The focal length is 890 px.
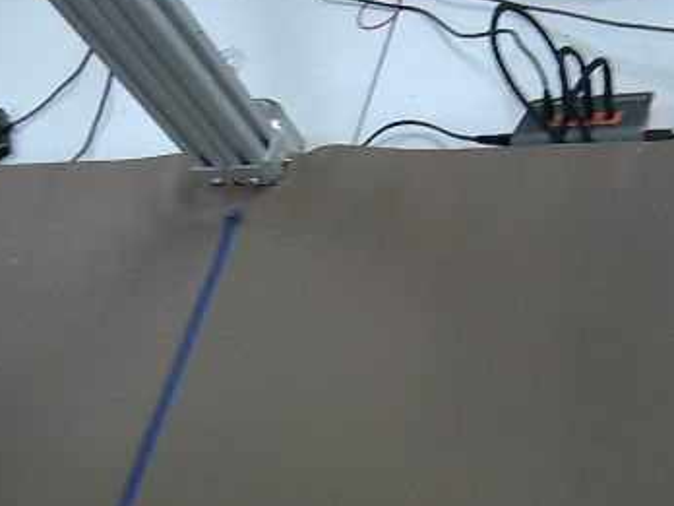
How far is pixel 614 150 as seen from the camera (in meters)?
0.55

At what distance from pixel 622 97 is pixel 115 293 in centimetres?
38.1

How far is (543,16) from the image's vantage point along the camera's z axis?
0.71m

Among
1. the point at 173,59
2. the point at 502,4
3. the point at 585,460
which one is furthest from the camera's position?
the point at 502,4

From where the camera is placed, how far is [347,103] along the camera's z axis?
0.73m

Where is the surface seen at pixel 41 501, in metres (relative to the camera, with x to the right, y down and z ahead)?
(-0.190, 0.159, 0.567)

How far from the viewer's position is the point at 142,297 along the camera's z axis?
625mm

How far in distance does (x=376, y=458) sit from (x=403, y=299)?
101 millimetres

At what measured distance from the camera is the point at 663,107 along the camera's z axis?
0.62 meters

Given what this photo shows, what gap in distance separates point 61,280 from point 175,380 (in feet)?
0.49

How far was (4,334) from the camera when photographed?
658 millimetres

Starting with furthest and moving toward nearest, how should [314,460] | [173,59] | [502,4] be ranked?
[502,4] → [173,59] → [314,460]

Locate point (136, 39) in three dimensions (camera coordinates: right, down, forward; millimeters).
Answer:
(-121, -128, 549)

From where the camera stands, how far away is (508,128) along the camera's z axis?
0.66 meters

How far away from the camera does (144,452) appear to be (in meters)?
0.56

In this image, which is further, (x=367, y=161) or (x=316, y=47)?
(x=316, y=47)

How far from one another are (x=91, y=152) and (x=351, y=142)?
25.3 centimetres

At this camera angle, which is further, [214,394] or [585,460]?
[214,394]

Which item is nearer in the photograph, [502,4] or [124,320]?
[124,320]

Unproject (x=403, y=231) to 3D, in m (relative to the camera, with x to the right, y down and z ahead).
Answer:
(0.043, -0.013, 0.571)

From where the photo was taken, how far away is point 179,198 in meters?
0.66

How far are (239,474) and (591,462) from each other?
0.20 meters

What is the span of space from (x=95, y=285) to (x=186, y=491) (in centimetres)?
18.7
